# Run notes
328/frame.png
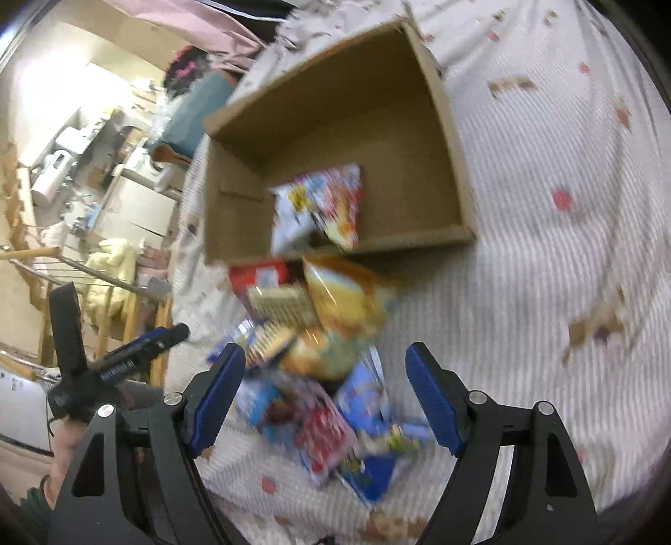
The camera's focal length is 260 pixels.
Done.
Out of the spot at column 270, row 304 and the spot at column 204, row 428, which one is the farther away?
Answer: spot at column 270, row 304
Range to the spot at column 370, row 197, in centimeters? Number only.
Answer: 25.9
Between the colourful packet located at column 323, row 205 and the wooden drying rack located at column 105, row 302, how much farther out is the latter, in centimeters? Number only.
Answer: 113.4
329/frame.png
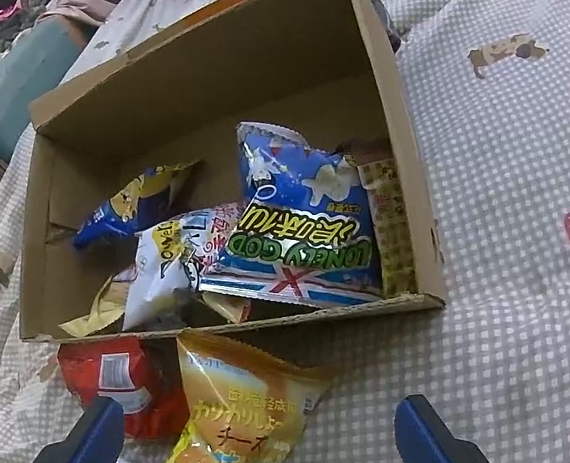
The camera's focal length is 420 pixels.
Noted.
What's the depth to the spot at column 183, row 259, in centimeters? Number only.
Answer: 24.5
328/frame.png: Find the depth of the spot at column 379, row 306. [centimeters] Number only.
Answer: 18.8
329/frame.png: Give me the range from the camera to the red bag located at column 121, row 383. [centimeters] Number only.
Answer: 20.3
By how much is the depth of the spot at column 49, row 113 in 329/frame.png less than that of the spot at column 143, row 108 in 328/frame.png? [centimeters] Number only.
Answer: 153.7
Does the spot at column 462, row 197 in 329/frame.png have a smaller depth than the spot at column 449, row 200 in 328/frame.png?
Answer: Nope.
